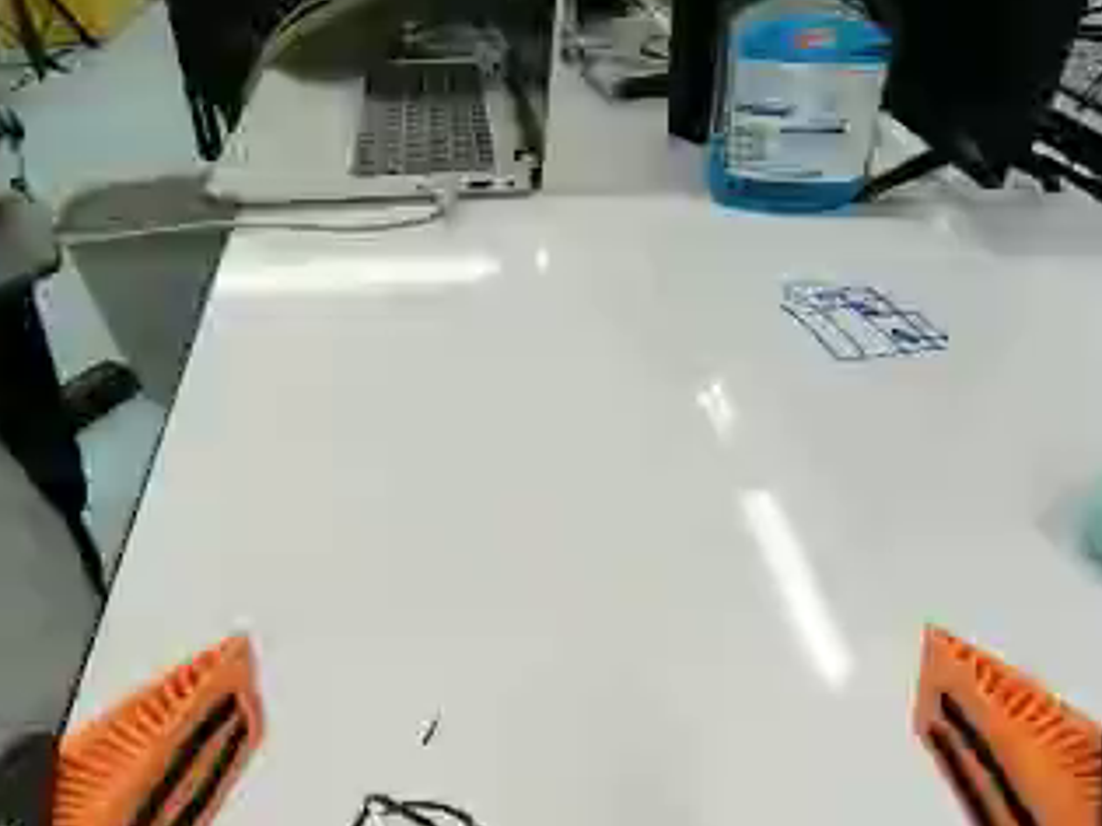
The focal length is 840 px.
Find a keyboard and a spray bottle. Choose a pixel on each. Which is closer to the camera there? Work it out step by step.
Keyboard: pixel (428, 127), depth: about 63.7 cm
Spray bottle: pixel (809, 54), depth: about 50.7 cm
Comparison: 50.7 < 63.7
Closer: spray bottle
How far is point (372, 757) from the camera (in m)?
0.242
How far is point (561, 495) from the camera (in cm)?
33.6
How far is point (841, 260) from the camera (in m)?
0.516
